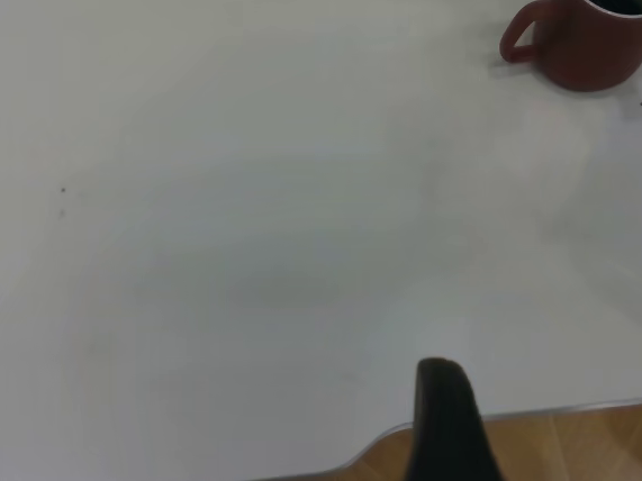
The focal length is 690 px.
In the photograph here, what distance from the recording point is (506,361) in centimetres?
48.6

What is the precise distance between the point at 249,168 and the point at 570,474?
1415 millimetres

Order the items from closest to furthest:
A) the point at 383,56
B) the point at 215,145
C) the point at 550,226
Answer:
the point at 550,226 → the point at 215,145 → the point at 383,56

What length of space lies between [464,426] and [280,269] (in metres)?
0.42

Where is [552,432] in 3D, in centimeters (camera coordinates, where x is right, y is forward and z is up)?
(56.9, 169.9, -47.3)

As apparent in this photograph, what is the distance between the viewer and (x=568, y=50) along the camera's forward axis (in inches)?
21.74

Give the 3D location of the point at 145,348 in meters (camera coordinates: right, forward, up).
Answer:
(-0.125, 0.492, -0.078)

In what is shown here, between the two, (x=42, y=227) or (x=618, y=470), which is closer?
(x=42, y=227)

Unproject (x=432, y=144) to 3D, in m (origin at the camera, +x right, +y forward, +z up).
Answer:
(0.092, 0.569, 0.079)

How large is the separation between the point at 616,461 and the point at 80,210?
1.54 meters

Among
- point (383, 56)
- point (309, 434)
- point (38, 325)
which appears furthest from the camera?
point (383, 56)

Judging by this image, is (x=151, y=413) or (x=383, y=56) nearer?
(x=151, y=413)

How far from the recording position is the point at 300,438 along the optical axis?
463 mm

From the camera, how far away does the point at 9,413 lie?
0.47 meters

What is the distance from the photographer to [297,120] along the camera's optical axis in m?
0.58

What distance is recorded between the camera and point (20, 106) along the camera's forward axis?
587 millimetres

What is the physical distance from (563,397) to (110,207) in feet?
1.20

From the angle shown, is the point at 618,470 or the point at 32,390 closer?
the point at 32,390

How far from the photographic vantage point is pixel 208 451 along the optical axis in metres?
0.46

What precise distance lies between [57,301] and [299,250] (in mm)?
181

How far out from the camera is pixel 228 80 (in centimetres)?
59.9

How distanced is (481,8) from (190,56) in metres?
0.27

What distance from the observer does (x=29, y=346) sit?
0.49m
